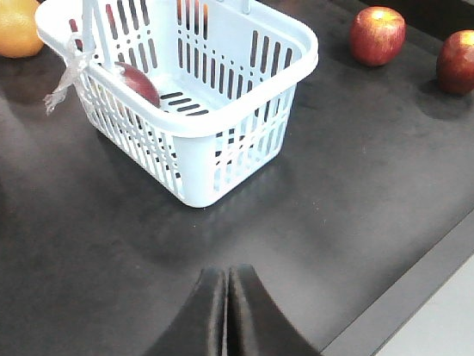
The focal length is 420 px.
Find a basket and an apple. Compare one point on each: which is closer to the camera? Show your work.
Basket: at (225, 62), depth ≈ 52.6 cm
Apple: at (378, 28), depth ≈ 59.3 cm
Compare the depths: 52.6 < 59.3
Closer: basket
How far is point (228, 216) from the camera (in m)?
0.464
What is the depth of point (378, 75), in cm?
63.0
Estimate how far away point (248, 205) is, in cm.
47.4
